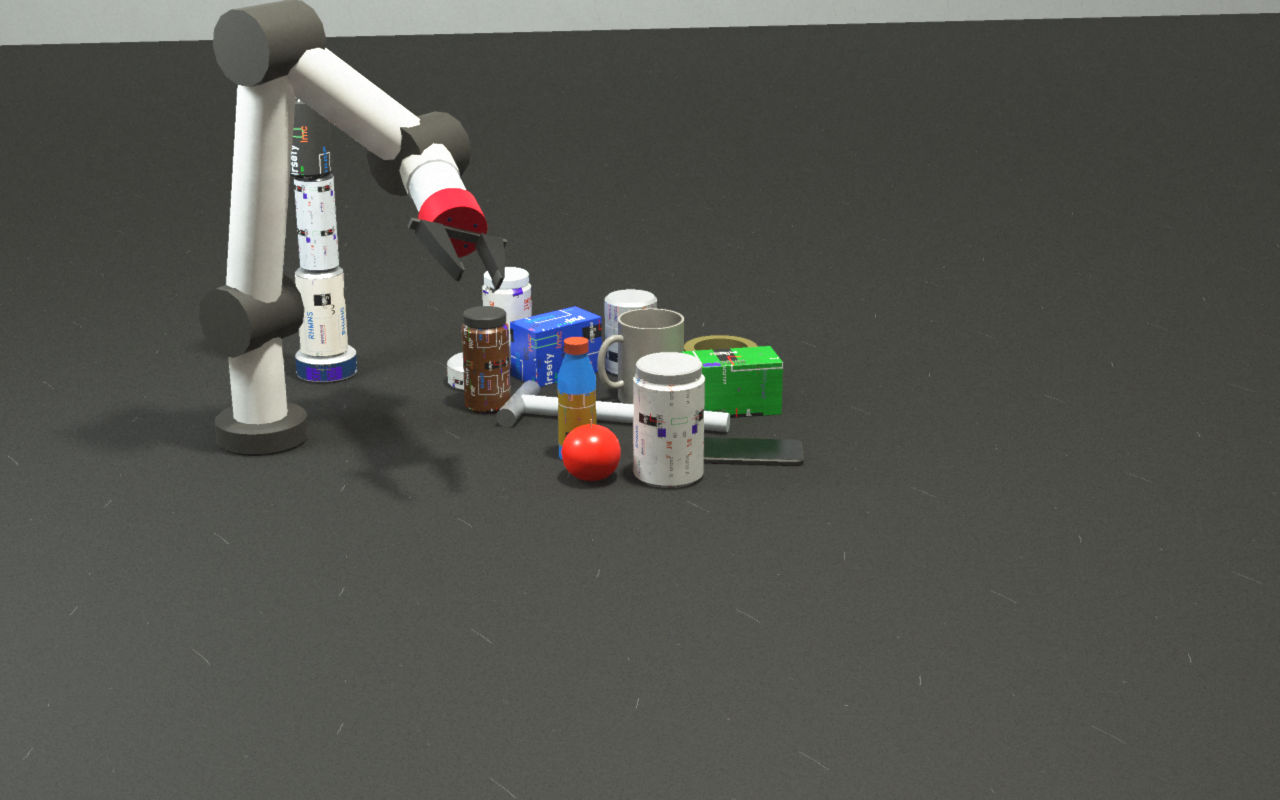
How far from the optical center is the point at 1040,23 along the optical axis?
5.529 metres

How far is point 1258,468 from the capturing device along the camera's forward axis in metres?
2.131

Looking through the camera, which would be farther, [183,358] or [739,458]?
[183,358]

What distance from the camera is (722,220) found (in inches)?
127.74

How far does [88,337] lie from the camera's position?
2608 millimetres

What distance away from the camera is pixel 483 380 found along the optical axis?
7.495ft

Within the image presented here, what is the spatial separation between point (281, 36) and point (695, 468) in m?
0.698

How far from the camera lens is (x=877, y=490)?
206.9 centimetres

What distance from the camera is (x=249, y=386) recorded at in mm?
2161

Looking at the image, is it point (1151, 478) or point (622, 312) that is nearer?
point (1151, 478)

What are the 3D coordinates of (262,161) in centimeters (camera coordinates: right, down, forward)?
(-44.7, -28.2, 203.7)

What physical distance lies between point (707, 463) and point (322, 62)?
671 mm

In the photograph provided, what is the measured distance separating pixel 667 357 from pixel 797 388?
14.71 inches

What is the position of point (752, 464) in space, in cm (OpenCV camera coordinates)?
(14.0, 8.0, 214.2)

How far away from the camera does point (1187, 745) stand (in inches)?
60.70

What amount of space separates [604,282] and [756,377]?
0.652m

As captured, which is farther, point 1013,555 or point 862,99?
point 862,99
